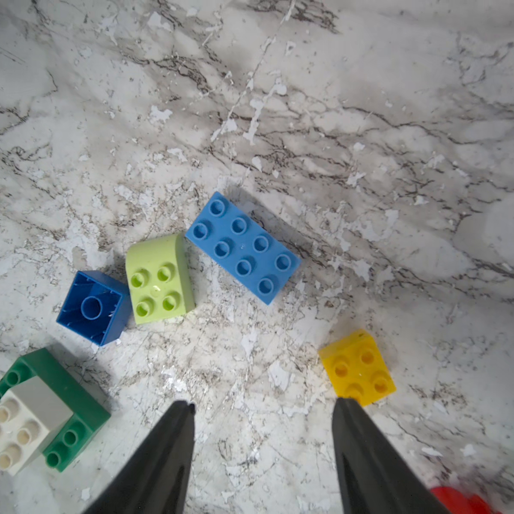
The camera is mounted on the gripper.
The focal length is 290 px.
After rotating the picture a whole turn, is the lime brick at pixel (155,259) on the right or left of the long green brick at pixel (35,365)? right
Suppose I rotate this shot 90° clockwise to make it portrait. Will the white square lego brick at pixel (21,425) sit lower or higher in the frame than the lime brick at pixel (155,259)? higher
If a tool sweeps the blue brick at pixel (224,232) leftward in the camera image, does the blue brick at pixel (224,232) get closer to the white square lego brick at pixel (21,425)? yes
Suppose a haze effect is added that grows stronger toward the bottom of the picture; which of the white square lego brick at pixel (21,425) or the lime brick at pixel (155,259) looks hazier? the white square lego brick
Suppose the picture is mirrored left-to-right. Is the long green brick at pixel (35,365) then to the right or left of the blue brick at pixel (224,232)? right
